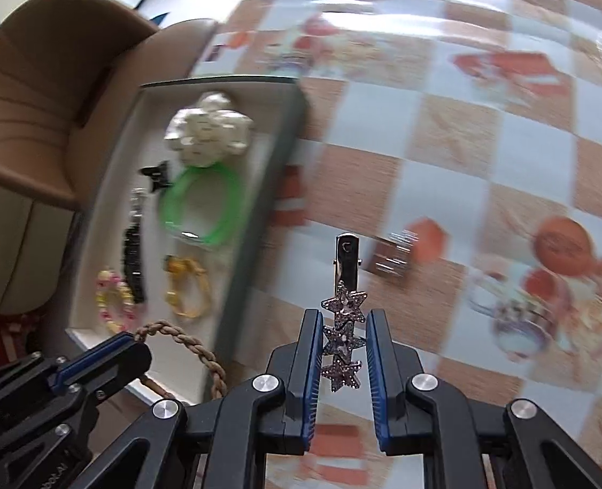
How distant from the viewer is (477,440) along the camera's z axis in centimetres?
5.4

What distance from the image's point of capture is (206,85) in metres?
0.283

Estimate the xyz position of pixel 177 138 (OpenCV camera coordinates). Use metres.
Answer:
(-0.109, -0.090, 0.261)

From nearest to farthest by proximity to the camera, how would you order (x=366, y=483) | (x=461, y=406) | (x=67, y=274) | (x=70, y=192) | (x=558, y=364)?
(x=461, y=406) < (x=558, y=364) < (x=366, y=483) < (x=70, y=192) < (x=67, y=274)

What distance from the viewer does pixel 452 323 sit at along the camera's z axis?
19.9cm

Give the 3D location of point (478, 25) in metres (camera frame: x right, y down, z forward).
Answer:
(0.158, -0.206, 0.223)

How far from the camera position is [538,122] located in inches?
7.62

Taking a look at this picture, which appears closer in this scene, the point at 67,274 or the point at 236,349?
the point at 236,349

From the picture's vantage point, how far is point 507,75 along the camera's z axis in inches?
8.18

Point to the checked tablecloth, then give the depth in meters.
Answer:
(457,130), 0.218 meters

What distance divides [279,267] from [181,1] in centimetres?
192.5

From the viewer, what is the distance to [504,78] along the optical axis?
0.683ft

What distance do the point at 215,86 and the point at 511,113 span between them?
0.859 ft

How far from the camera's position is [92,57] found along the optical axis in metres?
0.636

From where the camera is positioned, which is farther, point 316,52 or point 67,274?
point 67,274

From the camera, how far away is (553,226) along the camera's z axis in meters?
0.181

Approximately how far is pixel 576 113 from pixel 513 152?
77mm

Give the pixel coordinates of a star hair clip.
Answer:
[346, 327]

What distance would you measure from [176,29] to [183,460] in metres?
0.783
